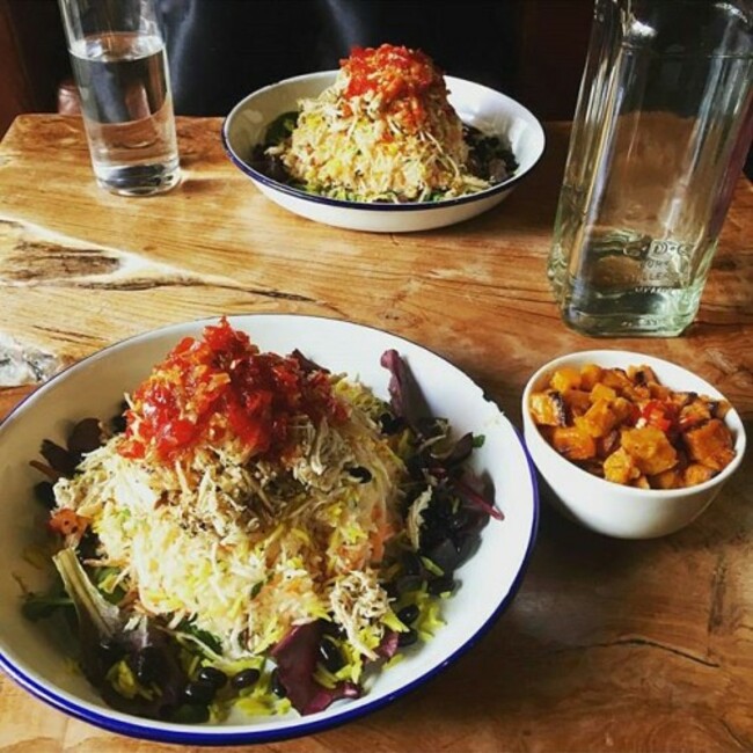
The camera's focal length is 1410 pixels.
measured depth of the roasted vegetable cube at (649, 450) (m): 0.621
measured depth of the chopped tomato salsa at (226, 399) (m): 0.592
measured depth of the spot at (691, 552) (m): 0.642
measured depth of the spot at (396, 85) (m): 0.874
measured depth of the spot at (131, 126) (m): 0.875
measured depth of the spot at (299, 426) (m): 0.609
